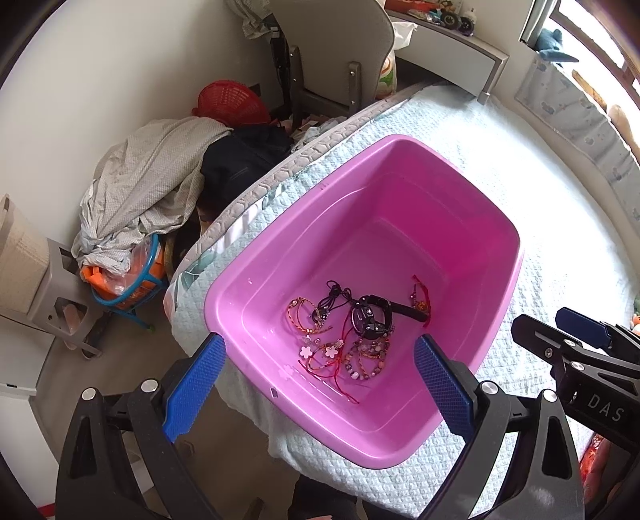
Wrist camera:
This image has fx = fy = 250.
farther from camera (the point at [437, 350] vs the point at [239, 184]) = The point at [239, 184]
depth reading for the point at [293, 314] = 39.4 cm
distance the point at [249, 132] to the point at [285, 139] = 13.5 cm
